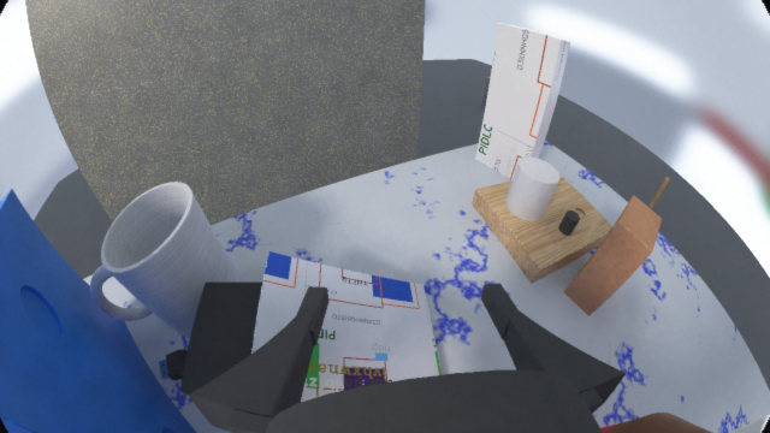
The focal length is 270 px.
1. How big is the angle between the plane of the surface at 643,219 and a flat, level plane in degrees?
0
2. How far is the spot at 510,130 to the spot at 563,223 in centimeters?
11.3
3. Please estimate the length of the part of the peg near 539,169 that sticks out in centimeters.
4.0
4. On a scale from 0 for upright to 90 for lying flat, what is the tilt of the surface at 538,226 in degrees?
88
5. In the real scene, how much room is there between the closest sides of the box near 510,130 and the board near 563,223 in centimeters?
0.9
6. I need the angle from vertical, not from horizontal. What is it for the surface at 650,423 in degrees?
30
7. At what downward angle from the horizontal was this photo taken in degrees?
44
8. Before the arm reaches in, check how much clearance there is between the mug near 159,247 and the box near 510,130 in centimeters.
27.6
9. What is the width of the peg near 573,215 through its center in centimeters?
1.4
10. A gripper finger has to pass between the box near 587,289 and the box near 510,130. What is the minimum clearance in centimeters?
11.3
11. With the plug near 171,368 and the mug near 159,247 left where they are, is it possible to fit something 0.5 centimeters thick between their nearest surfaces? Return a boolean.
true
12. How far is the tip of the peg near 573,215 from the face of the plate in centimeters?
1.7
